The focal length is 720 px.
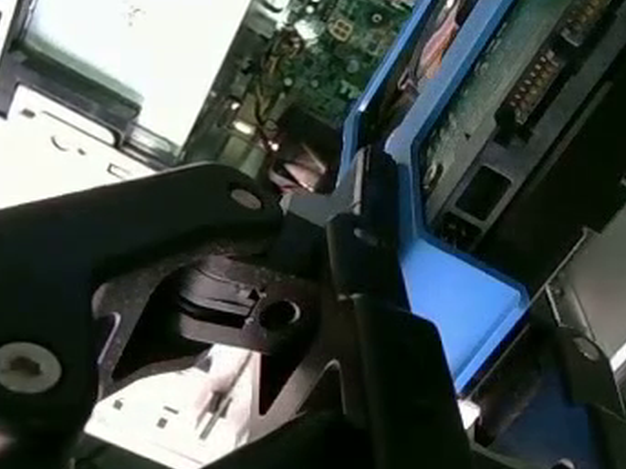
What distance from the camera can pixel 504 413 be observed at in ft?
0.406

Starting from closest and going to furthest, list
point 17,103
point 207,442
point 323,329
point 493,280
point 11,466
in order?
point 11,466, point 323,329, point 493,280, point 17,103, point 207,442

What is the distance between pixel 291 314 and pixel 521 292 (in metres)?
0.045

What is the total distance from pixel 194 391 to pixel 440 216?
48.0cm

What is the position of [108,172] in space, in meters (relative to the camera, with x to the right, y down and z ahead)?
(-0.087, -0.026, 0.323)

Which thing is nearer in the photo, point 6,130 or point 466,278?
point 466,278

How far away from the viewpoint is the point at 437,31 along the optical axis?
0.653 feet

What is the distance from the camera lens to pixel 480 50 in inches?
5.86

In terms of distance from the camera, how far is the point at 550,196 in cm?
12.8

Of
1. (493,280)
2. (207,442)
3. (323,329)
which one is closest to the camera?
(323,329)

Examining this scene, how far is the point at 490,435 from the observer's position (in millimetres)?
123

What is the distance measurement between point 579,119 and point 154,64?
0.747 feet

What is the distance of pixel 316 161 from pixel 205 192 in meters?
0.286

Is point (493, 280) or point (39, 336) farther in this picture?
point (493, 280)

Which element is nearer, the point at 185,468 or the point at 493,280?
the point at 493,280

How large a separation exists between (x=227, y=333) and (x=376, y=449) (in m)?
0.040

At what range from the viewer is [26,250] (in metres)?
0.084

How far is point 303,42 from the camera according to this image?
439 millimetres

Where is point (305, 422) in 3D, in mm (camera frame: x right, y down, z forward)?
(-1, 22, 85)

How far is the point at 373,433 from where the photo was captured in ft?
0.254

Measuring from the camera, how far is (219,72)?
0.316 meters

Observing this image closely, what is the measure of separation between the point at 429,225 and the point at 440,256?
13mm

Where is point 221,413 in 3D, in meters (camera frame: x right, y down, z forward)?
(-0.073, 0.144, 0.582)
